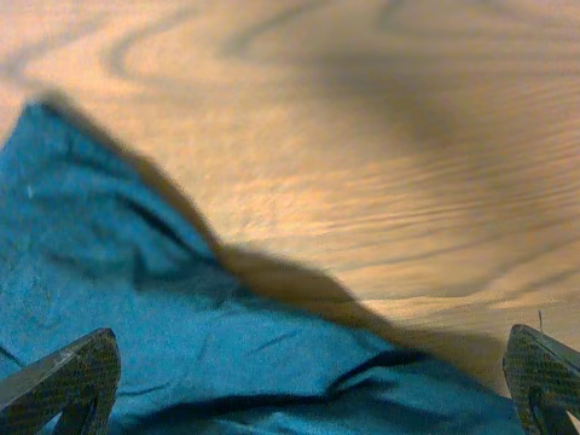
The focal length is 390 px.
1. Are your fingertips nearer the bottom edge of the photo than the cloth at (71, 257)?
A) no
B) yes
B
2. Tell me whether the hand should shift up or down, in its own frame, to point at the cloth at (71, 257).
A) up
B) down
B
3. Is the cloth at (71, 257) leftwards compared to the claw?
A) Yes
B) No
A
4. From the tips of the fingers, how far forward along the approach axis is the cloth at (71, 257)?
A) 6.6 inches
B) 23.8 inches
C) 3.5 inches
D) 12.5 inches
A
